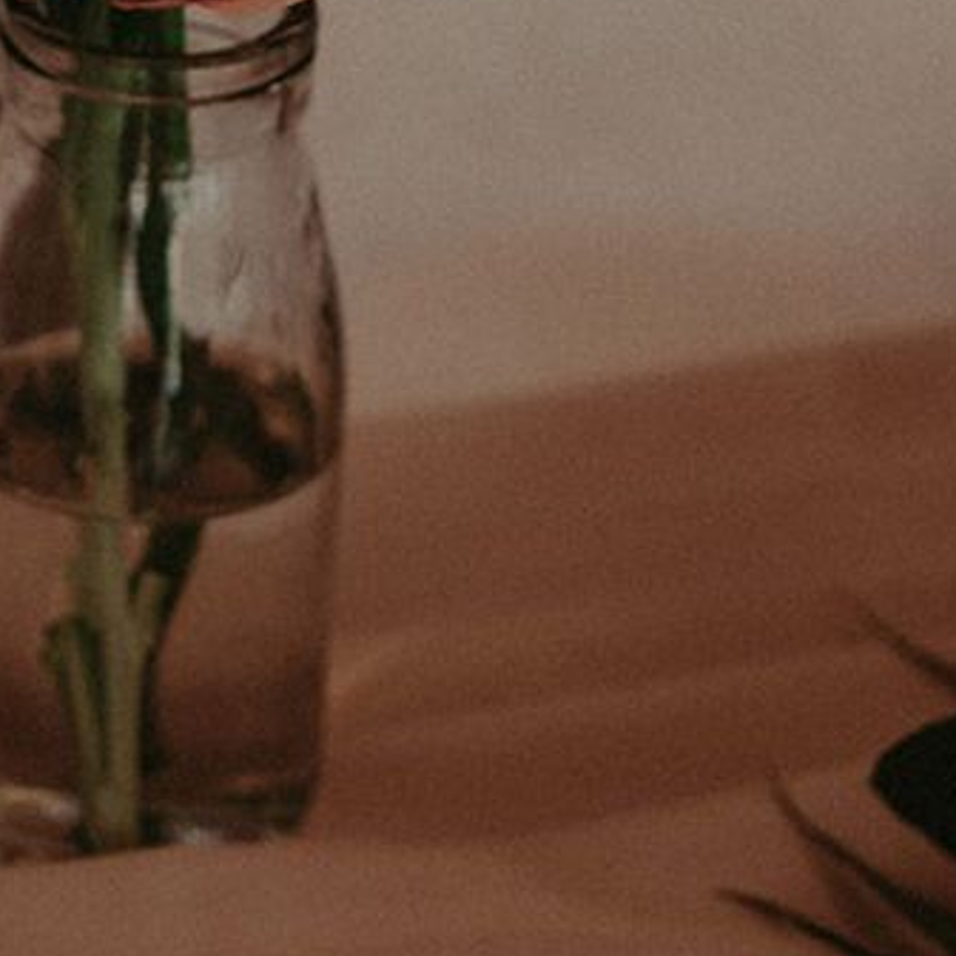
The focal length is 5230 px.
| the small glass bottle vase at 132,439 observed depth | 82.7 cm. |
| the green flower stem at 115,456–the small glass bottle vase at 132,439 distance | 0.7 cm. |
